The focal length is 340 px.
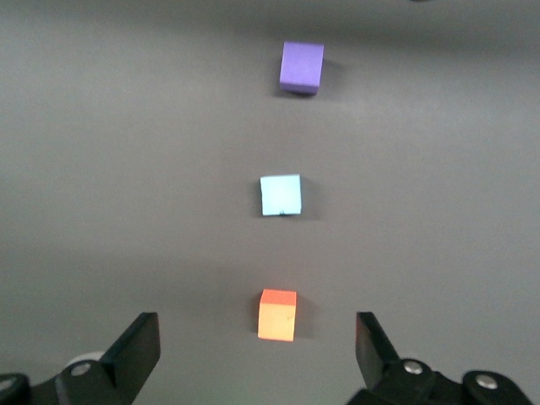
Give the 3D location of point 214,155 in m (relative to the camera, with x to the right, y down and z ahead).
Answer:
(-0.098, -0.083, 0.594)

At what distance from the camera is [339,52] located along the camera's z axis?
557 mm

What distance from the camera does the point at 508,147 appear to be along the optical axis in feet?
1.799

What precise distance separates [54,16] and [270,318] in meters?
0.646

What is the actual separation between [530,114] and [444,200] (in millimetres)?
190

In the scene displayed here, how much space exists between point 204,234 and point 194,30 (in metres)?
0.353

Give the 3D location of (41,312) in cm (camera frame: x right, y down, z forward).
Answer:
(-45.1, 21.7, 65.9)

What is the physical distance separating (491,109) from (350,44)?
10.08 inches

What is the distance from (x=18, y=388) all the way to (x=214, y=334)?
567 millimetres

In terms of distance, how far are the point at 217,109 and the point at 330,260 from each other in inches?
13.03

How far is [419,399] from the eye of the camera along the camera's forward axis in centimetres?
9.0

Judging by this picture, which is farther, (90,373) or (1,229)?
(1,229)

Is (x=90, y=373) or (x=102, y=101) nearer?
(x=90, y=373)

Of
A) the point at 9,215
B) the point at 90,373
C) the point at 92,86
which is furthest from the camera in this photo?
the point at 9,215

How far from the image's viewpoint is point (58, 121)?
613 mm

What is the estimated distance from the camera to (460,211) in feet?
1.858

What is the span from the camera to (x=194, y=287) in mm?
624

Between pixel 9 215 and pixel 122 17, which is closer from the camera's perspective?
pixel 122 17

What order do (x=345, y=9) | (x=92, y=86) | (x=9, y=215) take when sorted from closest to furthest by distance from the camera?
(x=345, y=9) < (x=92, y=86) < (x=9, y=215)

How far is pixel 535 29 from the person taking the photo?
0.526 m

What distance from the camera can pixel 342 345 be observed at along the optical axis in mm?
610

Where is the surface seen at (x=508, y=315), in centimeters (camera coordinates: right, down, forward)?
(41.8, 19.9, 57.8)

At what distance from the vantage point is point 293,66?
0.509m
